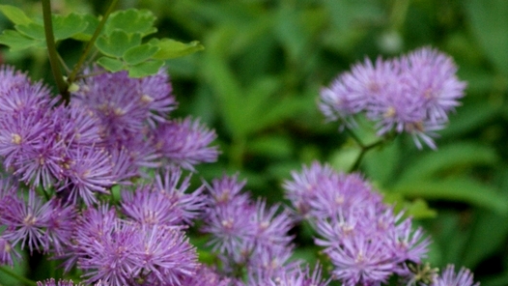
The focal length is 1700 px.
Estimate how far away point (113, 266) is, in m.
0.364
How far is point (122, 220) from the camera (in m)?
0.372
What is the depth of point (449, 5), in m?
0.683
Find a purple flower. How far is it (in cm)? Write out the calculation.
Position in the image: (398, 94)
Opposite edges: (321, 99), (464, 89)
Size in the image = sqrt((464 - 321)^2 + (99 - 89)^2) = 143 px
Real size: about 3.5 cm
Depth = focal length * real size / size in the image = 1700 * 3.5 / 143 = 41.6 cm
